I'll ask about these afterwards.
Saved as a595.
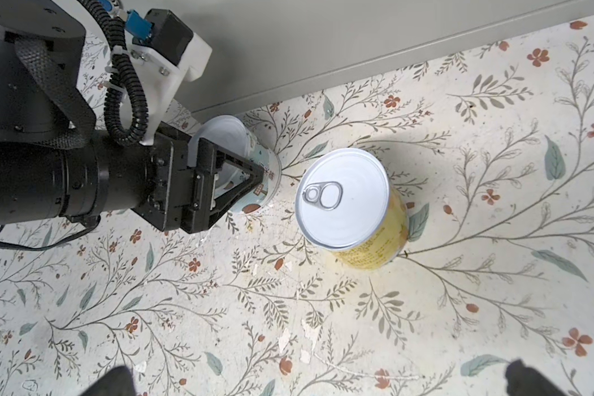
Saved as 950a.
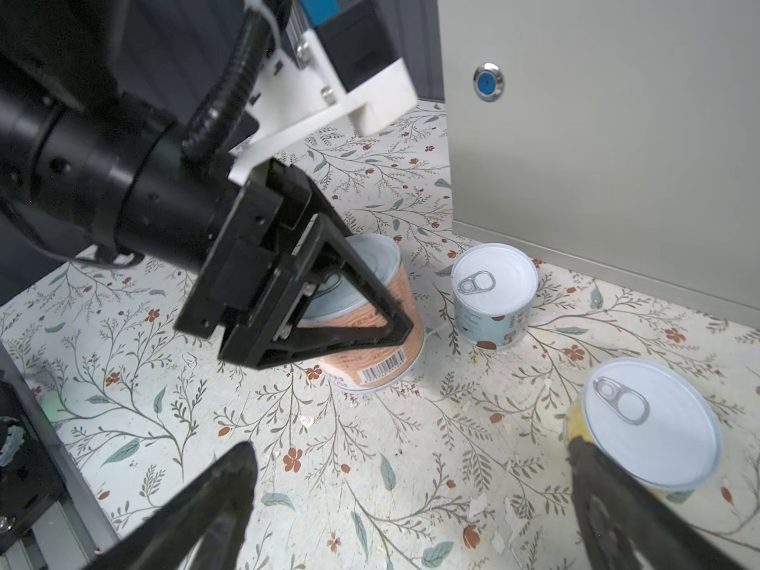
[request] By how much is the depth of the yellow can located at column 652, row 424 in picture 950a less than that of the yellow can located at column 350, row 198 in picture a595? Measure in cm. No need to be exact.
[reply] 8 cm
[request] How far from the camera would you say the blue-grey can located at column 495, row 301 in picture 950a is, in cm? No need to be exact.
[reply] About 27 cm
